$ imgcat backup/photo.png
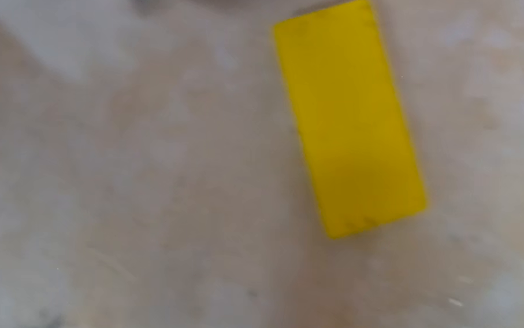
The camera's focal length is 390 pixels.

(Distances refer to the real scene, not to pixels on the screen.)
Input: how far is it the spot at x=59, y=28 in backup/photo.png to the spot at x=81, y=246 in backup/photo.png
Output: Somewhere around 6.4 centimeters.
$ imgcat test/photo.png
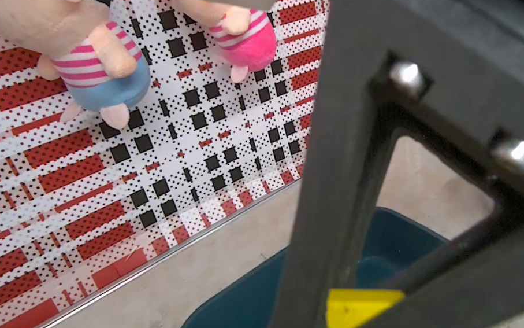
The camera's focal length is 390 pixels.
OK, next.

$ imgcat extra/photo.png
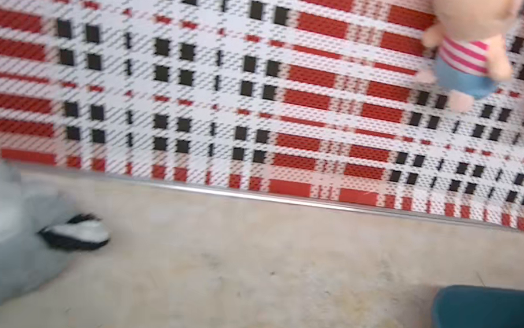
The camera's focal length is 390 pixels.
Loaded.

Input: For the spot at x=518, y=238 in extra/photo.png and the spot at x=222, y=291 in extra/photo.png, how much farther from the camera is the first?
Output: Roughly 14.2 centimeters farther from the camera.
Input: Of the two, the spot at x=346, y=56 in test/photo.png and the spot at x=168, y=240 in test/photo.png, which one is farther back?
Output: The spot at x=168, y=240 in test/photo.png is the farther one.
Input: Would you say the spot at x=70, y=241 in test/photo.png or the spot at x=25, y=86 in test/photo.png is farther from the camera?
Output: The spot at x=70, y=241 in test/photo.png, it's more distant.
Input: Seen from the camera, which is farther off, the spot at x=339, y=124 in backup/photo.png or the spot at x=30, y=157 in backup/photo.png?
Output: The spot at x=30, y=157 in backup/photo.png is deeper.
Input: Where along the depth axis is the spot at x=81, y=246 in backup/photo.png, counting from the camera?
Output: Estimated at 13.3 centimeters.
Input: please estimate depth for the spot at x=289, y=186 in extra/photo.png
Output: Looks like 64.2 centimeters.
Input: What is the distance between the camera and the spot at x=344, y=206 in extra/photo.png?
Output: Maybe 59.5 centimeters.
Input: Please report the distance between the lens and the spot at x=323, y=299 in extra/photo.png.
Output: The camera is 43.7 centimeters from the spot at x=323, y=299 in extra/photo.png.
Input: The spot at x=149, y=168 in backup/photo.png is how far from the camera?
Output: The camera is 13.1 centimeters from the spot at x=149, y=168 in backup/photo.png.
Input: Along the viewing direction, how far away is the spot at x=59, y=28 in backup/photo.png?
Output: Roughly 13.7 centimeters from the viewpoint.
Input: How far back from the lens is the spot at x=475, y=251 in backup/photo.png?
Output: Approximately 11.3 centimeters.
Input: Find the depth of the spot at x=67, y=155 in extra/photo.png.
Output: Its depth is about 61.7 centimeters.
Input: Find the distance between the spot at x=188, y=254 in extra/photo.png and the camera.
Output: Depth: 47.4 centimeters.
